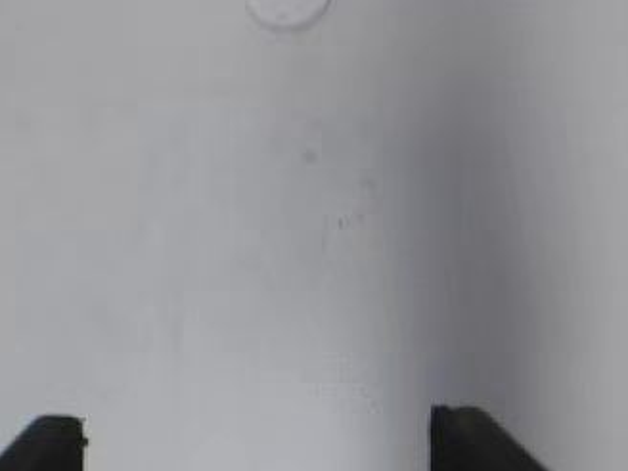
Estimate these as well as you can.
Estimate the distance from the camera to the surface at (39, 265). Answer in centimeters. 42.1
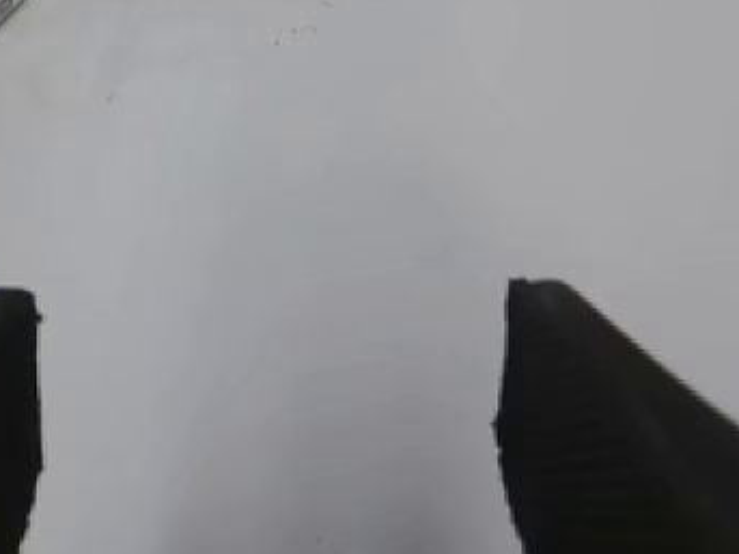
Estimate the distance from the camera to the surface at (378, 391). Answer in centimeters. 38.0
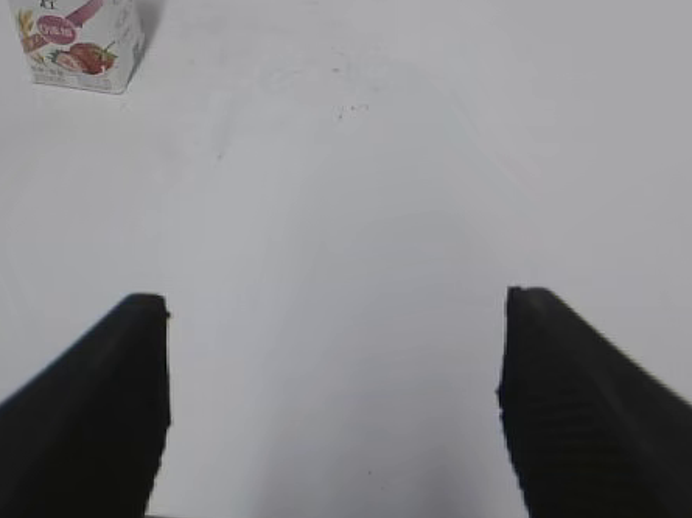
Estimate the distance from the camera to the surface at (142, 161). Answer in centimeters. 42.9
